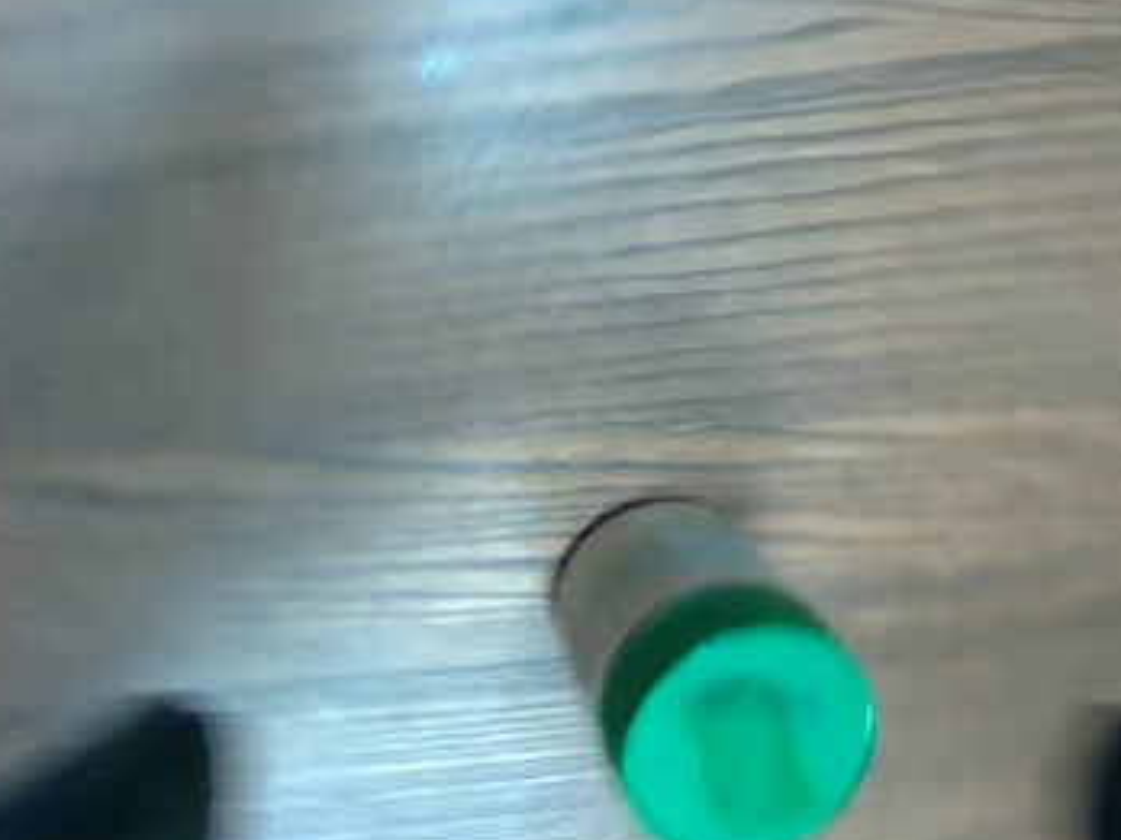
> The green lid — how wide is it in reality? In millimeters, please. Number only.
62
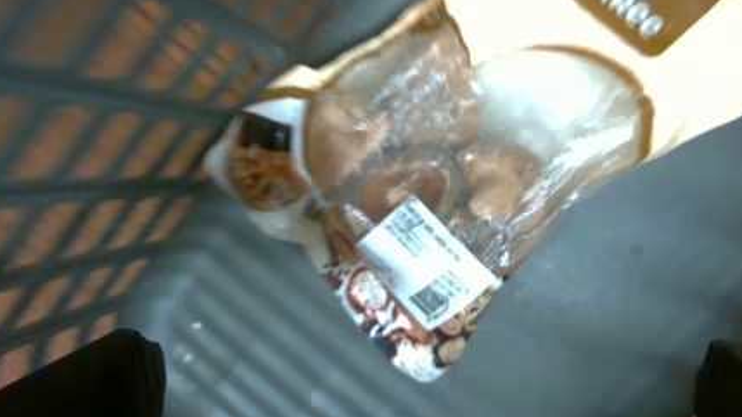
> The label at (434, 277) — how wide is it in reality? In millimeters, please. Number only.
49
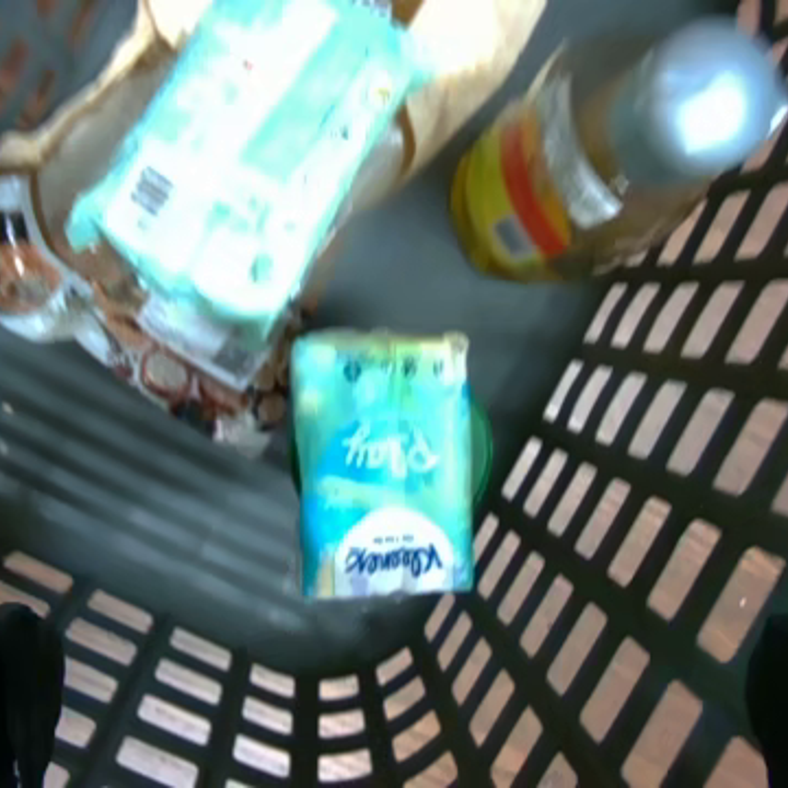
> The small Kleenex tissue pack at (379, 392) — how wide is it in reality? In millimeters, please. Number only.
48
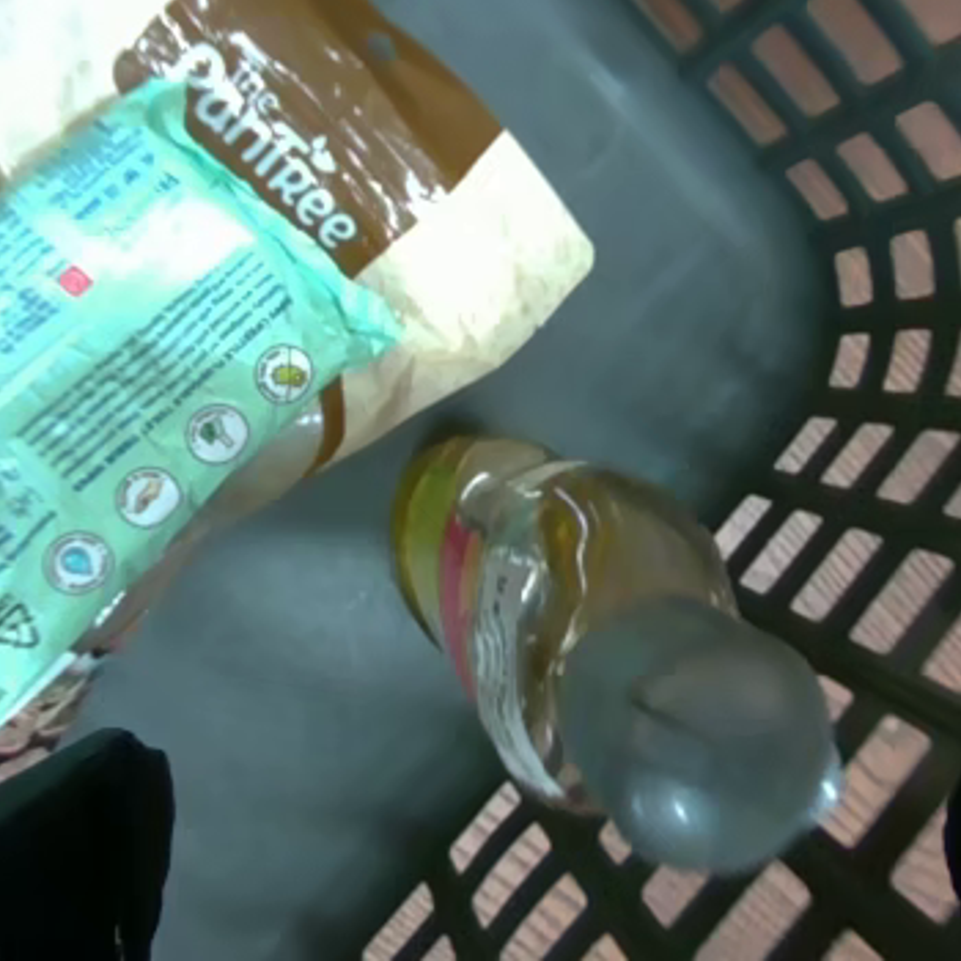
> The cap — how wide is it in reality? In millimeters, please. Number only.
30
